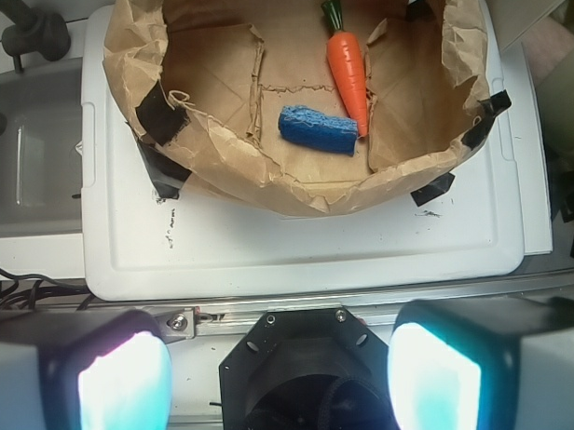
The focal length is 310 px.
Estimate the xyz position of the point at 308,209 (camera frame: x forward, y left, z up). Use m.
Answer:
(0.158, -0.011, 0.003)

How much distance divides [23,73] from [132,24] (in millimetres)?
233

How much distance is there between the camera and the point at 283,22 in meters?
0.291

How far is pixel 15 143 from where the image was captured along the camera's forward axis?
0.295m

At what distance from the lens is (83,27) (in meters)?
0.307

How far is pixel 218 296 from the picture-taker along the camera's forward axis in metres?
0.270

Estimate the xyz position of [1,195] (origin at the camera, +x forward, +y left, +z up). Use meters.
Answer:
(0.288, 0.301, 0.021)

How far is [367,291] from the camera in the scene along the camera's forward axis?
0.905 ft

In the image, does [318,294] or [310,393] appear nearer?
[310,393]

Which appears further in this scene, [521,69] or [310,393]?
[521,69]

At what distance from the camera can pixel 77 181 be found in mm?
288

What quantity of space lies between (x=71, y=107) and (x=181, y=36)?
138 millimetres

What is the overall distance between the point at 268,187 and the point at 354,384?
0.137m

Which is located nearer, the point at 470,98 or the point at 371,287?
the point at 470,98

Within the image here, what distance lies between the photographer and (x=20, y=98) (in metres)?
0.299

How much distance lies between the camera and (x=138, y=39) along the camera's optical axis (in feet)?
0.596

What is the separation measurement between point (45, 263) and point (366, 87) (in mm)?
349

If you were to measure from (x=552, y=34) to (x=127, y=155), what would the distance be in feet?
1.779

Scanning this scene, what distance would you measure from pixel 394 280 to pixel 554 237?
0.188 m

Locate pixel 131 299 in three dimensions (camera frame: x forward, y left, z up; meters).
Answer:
(0.266, 0.140, -0.076)

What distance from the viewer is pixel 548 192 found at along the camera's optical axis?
0.968 feet
